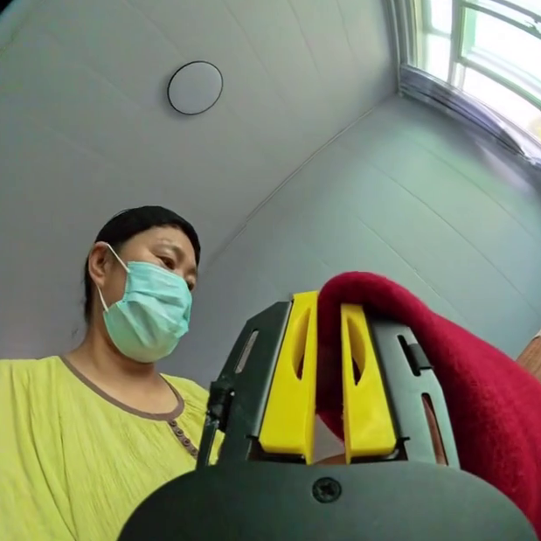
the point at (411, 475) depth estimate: 3.5 cm
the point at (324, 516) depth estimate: 3.3 cm
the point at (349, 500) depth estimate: 3.5 cm
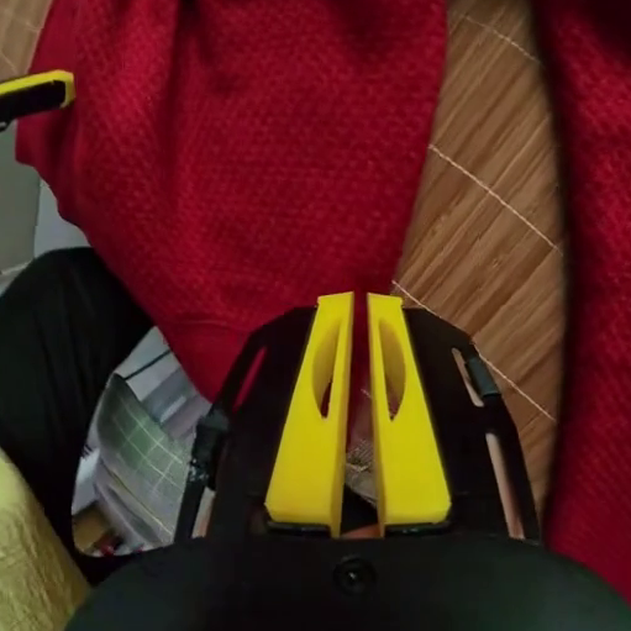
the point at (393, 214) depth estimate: 16.5 cm
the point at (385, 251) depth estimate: 17.3 cm
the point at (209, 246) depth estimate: 21.0 cm
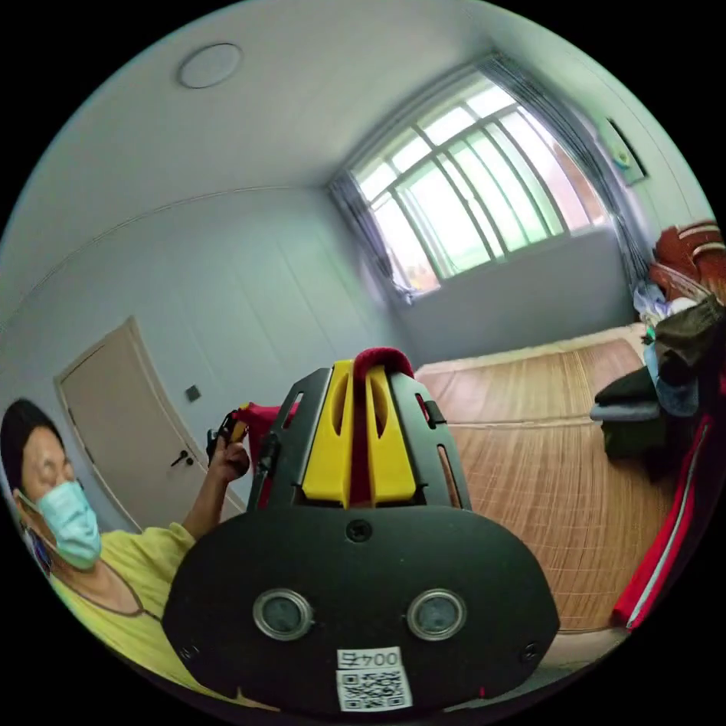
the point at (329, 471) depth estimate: 6.5 cm
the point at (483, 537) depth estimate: 3.9 cm
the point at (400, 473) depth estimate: 6.4 cm
